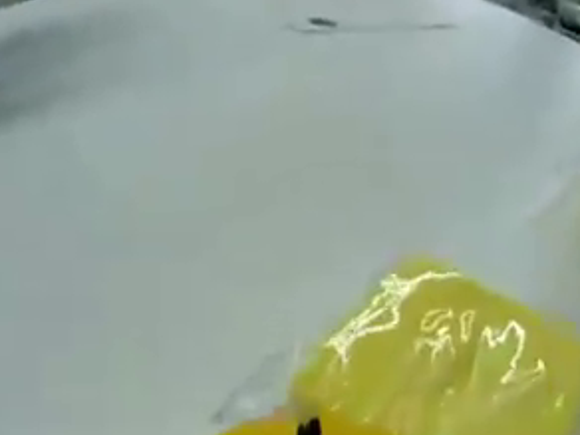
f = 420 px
Prompt: Depth of the spot at pixel (338,203) from the viewer?
Response: about 9.4 inches

Prompt: Tell me: the spot at pixel (56,247) or the spot at pixel (201,382), which is nearer the camera?
Response: the spot at pixel (201,382)

Prompt: At what distance from the camera does the spot at pixel (64,273) appear?
Response: about 7.3 inches

Prompt: How much depth separates the spot at pixel (457,382) from the spot at pixel (471,32)?
Response: about 18.5 inches

